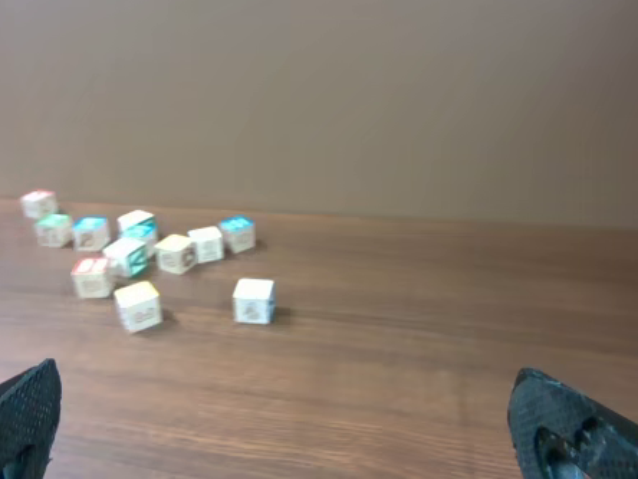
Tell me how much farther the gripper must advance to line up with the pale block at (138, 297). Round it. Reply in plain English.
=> The approach depth from the fingertips to the pale block at (138, 297) is about 27 cm.
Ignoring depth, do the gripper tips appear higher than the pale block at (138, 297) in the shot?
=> No.
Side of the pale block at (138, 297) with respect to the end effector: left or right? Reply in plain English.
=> Relative to my fingers, the pale block at (138, 297) is on my left.
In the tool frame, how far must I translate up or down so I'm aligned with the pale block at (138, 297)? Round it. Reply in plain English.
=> The up/down move of the end effector in its own frame that lines it up with the pale block at (138, 297) is 16 cm down.
